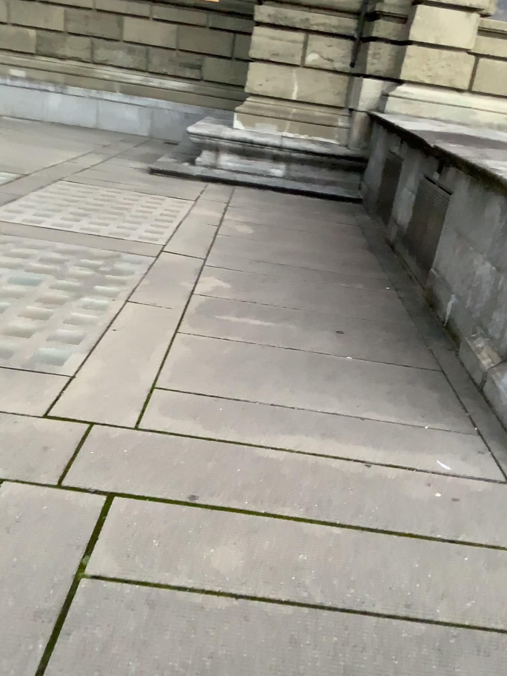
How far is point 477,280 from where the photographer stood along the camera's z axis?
399 cm

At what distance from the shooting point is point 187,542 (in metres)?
2.10

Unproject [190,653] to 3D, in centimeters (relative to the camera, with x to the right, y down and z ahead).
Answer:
(-18, 88, 170)

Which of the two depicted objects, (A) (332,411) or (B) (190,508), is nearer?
(B) (190,508)

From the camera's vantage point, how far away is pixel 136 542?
2.06 metres

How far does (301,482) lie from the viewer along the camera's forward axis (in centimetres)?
250

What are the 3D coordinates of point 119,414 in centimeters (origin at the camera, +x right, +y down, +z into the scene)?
(-62, 35, 278)

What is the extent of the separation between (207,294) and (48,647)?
300 cm

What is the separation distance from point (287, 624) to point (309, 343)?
7.22ft

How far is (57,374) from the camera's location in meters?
3.02

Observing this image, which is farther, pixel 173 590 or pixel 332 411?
pixel 332 411

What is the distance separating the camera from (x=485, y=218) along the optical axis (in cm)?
396

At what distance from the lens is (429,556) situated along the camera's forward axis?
2.19m

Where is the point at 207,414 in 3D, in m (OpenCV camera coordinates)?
(-0.22, 0.37, 2.89)

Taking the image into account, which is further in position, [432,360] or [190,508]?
[432,360]

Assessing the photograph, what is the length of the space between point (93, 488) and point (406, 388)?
6.28 feet

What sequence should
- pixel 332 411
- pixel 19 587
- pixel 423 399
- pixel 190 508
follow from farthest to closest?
1. pixel 423 399
2. pixel 332 411
3. pixel 190 508
4. pixel 19 587

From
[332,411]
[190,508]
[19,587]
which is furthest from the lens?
[332,411]

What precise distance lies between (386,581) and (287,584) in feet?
1.14

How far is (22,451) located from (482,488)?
6.38 feet

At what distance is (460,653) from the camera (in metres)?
1.83

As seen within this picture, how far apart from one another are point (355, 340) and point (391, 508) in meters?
1.73

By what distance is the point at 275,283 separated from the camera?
488 cm
